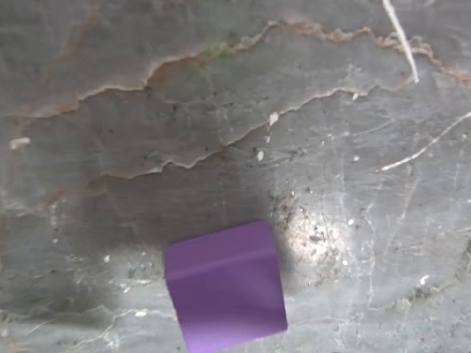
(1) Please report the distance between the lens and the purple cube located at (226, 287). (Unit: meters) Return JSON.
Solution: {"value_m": 0.086}
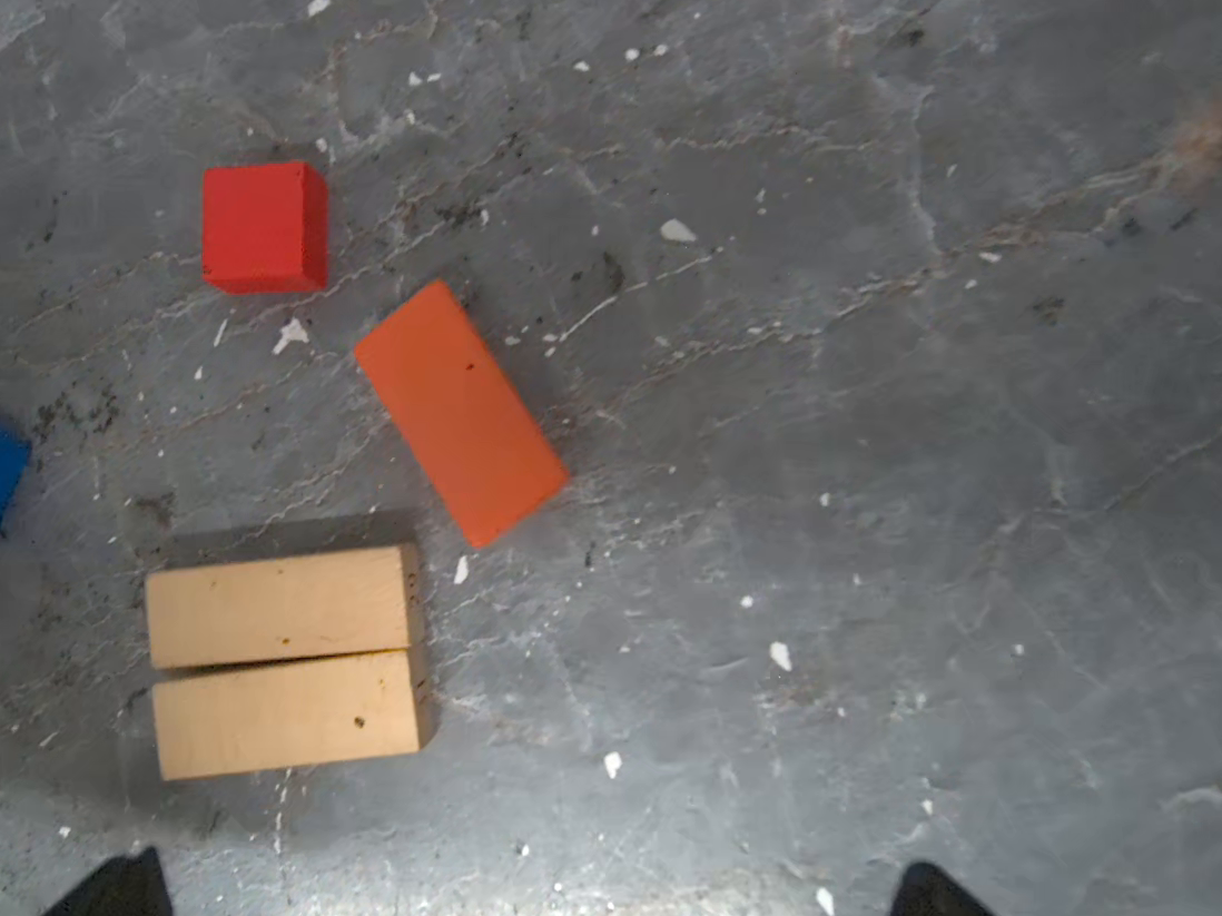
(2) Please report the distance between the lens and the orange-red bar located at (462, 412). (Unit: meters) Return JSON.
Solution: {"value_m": 0.190}
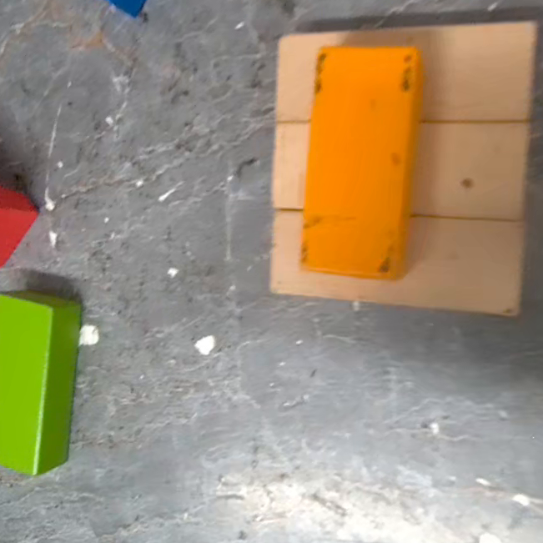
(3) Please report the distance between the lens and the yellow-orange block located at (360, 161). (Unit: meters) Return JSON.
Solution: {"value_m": 0.152}
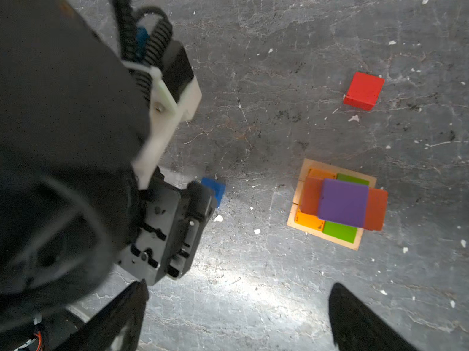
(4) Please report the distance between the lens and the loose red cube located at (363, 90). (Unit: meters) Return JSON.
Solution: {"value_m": 0.216}
